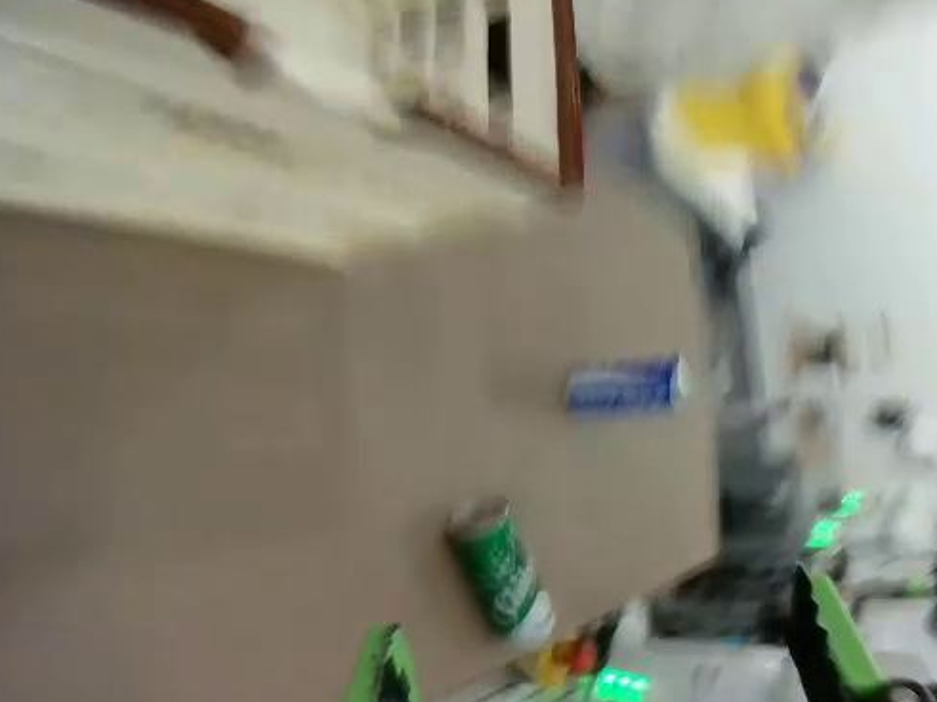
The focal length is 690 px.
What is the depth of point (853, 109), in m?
3.472
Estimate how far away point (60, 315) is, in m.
0.300
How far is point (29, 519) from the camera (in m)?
0.280
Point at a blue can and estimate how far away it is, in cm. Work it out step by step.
Pixel: (624, 388)
Endpoints: (568, 393), (686, 381)
Span in pixels = sqrt((686 - 568)^2 + (393 - 381)^2) = 119 px
Physical span ≈ 13.1 cm
Depth = focal length * physical span / span in pixels = 690 * 13.1 / 119 = 76.0 cm
